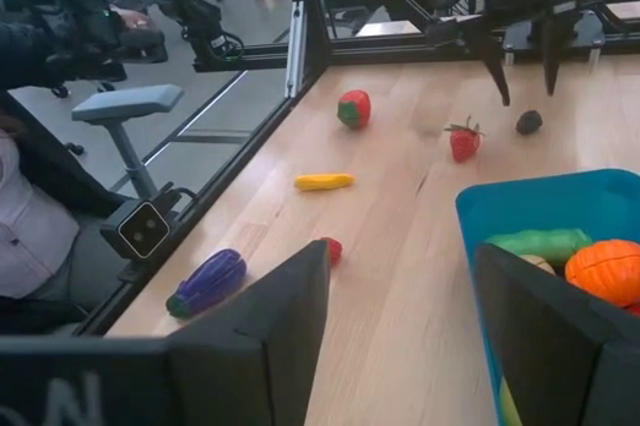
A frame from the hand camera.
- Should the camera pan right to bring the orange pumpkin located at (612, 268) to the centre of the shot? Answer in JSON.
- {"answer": "yes"}
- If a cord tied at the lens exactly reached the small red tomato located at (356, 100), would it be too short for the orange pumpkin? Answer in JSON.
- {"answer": "no"}
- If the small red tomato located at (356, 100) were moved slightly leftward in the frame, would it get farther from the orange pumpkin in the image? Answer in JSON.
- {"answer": "yes"}
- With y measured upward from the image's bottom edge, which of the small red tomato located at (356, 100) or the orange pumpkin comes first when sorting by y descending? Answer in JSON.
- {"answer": "the small red tomato"}
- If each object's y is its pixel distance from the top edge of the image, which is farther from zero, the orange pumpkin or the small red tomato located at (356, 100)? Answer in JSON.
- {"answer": "the orange pumpkin"}
